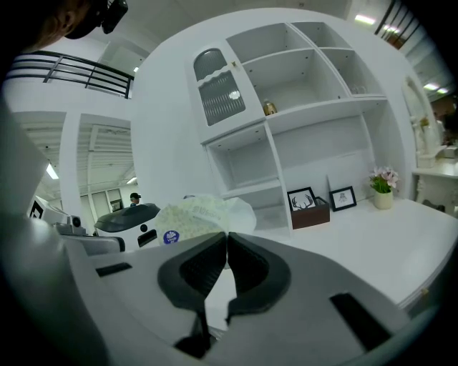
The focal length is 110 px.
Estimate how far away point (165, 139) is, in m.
0.93
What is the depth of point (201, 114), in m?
0.45
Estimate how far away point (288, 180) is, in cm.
59.4
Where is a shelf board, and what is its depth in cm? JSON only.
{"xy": [274, 183], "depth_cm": 40.6}
